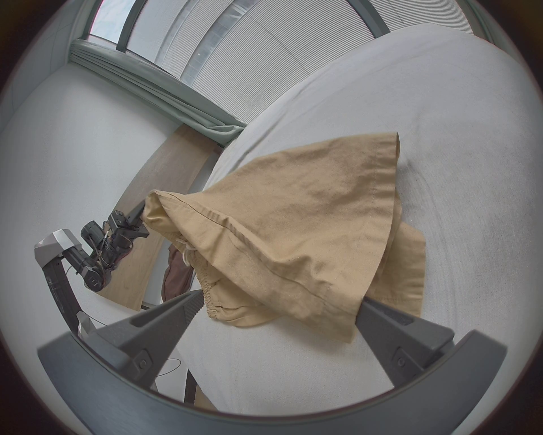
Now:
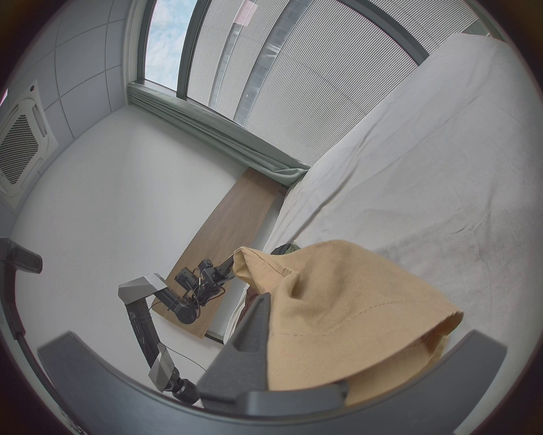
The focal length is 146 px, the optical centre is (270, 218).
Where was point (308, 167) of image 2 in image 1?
[245, 125]
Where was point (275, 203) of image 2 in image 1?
[209, 162]
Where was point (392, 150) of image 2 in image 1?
[320, 96]
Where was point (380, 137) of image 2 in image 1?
[313, 89]
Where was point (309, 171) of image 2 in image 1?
[245, 128]
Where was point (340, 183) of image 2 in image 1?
[267, 131]
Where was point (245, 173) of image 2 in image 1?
[177, 130]
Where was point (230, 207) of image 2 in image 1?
[159, 165]
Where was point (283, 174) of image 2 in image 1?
[218, 131]
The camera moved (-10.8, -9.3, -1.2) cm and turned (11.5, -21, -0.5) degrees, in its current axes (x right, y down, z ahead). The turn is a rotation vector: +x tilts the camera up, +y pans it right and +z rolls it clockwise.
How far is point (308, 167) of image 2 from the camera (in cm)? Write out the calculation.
Same point in image 1: (245, 125)
Lens distortion: too large to triangulate
Depth ≈ 128.8 cm
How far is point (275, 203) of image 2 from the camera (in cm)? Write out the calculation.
Same point in image 1: (209, 162)
Lens distortion: small
Without the rotation = (209, 162) rotated by (-11.5, 21, 0.5) degrees = (268, 196)
Parallax in x = 268 − 275 = -7 px, too small to triangulate
Depth ≈ 152.1 cm
